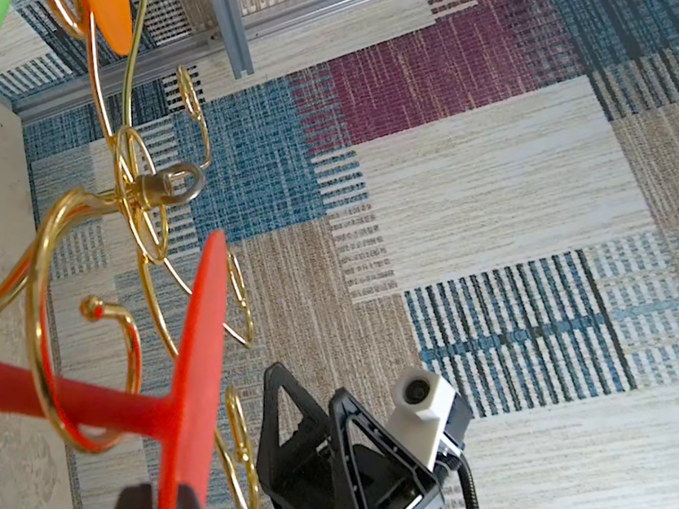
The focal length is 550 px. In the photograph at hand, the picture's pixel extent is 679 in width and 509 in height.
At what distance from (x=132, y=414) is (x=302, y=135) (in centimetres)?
76.3

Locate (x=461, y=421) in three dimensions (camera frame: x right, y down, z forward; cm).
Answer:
(7.7, 11.0, 45.5)

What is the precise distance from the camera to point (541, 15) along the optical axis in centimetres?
86.1

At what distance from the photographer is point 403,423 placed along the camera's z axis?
0.440 metres

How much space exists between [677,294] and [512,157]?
0.744 ft

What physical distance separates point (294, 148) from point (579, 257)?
1.234 feet

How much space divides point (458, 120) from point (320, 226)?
0.231 m

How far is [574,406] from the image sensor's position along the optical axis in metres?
0.798

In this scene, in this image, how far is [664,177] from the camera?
0.830 metres

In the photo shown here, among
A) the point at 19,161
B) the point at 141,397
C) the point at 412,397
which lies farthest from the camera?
the point at 19,161

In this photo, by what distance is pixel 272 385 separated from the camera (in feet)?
1.316

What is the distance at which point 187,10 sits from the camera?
29.57 inches

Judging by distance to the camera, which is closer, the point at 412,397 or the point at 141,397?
the point at 141,397

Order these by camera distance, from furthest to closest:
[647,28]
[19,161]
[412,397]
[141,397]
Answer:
[647,28]
[19,161]
[412,397]
[141,397]

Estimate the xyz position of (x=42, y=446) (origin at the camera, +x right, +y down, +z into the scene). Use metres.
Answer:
(-0.382, 0.240, 0.657)

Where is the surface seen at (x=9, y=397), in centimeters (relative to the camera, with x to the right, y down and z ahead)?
(-6.3, 2.7, 9.5)

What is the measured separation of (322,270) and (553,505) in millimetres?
361

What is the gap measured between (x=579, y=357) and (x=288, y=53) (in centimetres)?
53.2

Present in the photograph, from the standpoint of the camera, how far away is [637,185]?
82.8 centimetres

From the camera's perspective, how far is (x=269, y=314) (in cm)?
80.0

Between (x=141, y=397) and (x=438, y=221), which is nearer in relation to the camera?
(x=141, y=397)

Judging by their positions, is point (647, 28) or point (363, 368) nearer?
point (363, 368)

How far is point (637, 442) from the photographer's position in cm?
79.6
